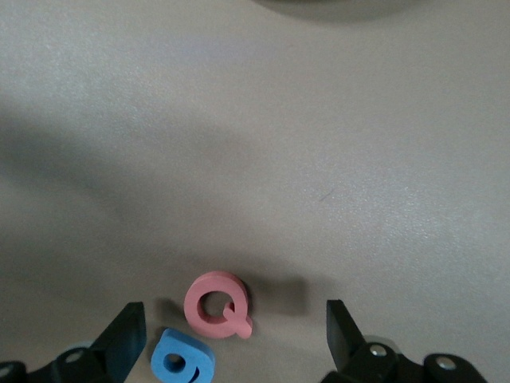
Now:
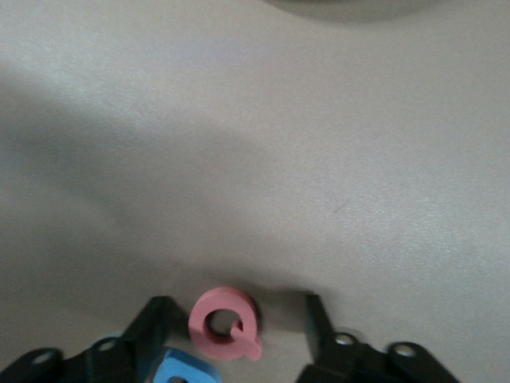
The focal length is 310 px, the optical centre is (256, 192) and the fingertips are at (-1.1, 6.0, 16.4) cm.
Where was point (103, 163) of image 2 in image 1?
[103, 156]
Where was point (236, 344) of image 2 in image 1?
[228, 323]
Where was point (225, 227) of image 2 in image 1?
[218, 214]
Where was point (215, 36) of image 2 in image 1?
[208, 34]
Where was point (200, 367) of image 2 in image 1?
[194, 345]
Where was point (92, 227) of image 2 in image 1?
[92, 216]
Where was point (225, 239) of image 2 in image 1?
[217, 226]
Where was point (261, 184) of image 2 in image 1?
[252, 175]
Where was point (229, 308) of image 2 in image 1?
[221, 290]
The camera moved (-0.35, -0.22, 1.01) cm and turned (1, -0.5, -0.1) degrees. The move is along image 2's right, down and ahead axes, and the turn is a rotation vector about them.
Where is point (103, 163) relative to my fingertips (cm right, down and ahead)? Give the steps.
In image 1: (103, 156)
Lens distortion: small
Corrected for the turn = (103, 156) rotated by (-1, 0.5, 0.1) degrees = (107, 161)
Shift in x = 107 − 103 = 4 px, too small to triangulate
Estimated depth ≈ 15.0 cm
Right of the camera = (x − centre x) × depth / focal length = (103 − 256) × 15.0 / 310 = -7.4 cm
Down from the camera = (y − centre y) × depth / focal length = (163 − 192) × 15.0 / 310 = -1.4 cm
Offset = (right, down, depth) − fingertips = (-7.4, -1.4, 15.0) − (-1.1, 6.0, 16.4) = (-6.3, -7.4, -1.4) cm
Between the fingers? no
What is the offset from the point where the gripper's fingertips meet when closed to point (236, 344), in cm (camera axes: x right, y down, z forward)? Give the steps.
In image 1: (228, 323)
Lens distortion: small
Corrected for the turn = (228, 323) rotated by (-1, 0.5, 0.1) degrees = (230, 329)
Shift in y = 329 − 344 = -15 px
Pixels from centre = 329 − 192 = 137 px
Depth = (focal length × move down − pixels from centre × move ahead) / shift = (310 × (-0.22) − 137 × 1.01) / (-15) = (-68.2 − 138.37) / (-15) = -206.57 / (-15) = 13.8 cm
Right of the camera = (x − centre x) × depth / focal length = (236 − 256) × 13.8 / 310 = -0.9 cm
Down from the camera = (y − centre y) × depth / focal length = (344 − 192) × 13.8 / 310 = 6.8 cm
Offset = (right, down, depth) − fingertips = (-0.9, 6.8, 13.8) − (-1.1, 6.0, 16.4) = (0.2, 0.8, -2.6) cm
Between the fingers? maybe
